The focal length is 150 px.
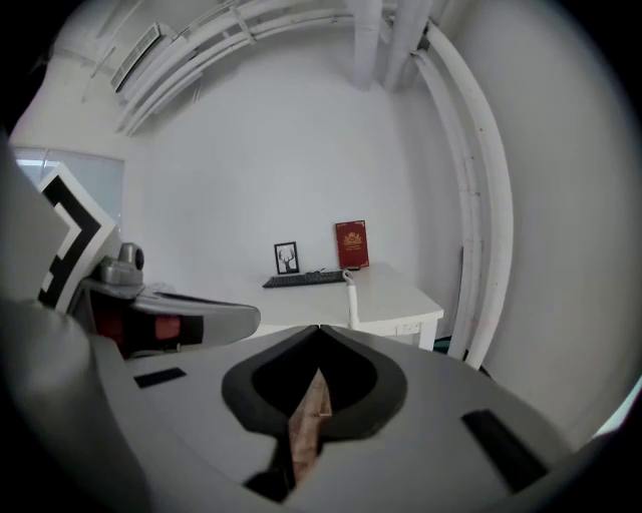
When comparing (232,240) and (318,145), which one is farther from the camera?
(232,240)

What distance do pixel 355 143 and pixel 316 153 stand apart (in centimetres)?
25.6

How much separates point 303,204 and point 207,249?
2.932 feet

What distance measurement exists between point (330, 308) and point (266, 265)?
708 millimetres

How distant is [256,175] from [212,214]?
0.484 meters

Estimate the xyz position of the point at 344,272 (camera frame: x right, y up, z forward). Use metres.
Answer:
(0.123, -0.095, 0.769)

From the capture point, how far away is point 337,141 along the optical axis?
83.2 cm

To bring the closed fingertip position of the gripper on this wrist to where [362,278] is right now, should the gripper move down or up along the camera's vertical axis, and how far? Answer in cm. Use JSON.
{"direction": "down", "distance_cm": 6.0}

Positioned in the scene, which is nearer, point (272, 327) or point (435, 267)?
point (272, 327)

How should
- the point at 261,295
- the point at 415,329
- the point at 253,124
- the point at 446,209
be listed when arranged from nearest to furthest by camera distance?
the point at 415,329, the point at 261,295, the point at 446,209, the point at 253,124

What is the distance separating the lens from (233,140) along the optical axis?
0.921 m

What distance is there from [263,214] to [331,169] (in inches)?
20.98

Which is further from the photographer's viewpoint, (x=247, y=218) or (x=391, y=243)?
(x=247, y=218)

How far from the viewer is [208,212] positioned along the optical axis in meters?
1.039

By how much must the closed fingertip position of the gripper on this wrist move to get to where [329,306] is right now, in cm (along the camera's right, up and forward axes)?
(3.5, -11.4, 35.9)

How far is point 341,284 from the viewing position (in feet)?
2.127

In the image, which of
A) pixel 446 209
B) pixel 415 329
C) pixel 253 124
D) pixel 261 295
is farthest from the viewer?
pixel 253 124

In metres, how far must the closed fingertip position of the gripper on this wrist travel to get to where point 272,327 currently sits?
0.352

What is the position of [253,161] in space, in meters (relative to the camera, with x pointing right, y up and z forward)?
(-0.476, 0.650, 0.927)

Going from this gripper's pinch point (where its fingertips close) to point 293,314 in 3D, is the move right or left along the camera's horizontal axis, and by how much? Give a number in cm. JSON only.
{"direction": "left", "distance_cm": 7.7}

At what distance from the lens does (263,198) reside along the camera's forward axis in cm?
95.8

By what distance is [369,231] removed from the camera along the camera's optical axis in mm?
893

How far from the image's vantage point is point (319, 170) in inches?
34.57

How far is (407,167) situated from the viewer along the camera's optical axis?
0.795 m

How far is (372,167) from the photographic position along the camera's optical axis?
0.830 m

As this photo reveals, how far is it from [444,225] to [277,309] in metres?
1.067

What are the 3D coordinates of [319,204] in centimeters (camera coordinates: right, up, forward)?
(-0.7, 30.1, 91.2)
